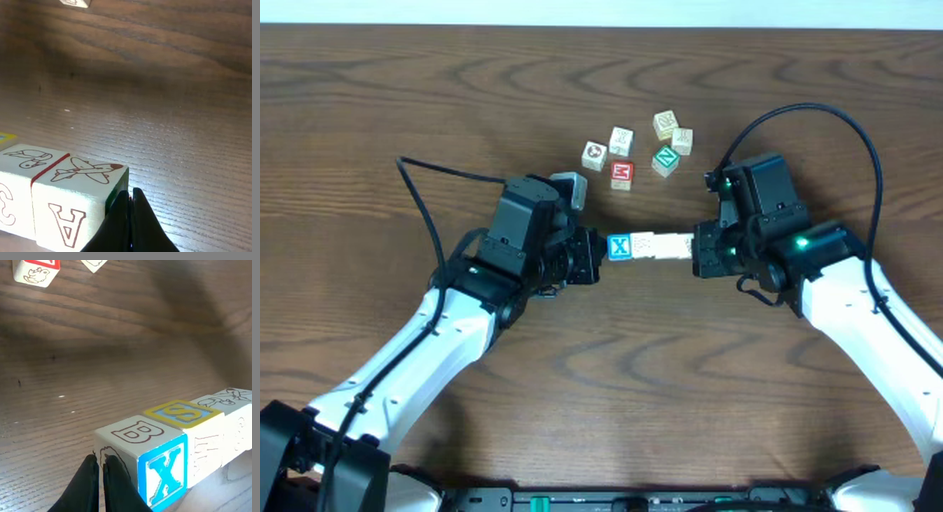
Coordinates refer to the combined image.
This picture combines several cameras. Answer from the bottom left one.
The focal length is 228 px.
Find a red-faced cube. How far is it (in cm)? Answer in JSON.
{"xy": [36, 269], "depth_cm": 17.9}
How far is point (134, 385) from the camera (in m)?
0.253
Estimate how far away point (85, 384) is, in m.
0.218
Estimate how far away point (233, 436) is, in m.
0.121
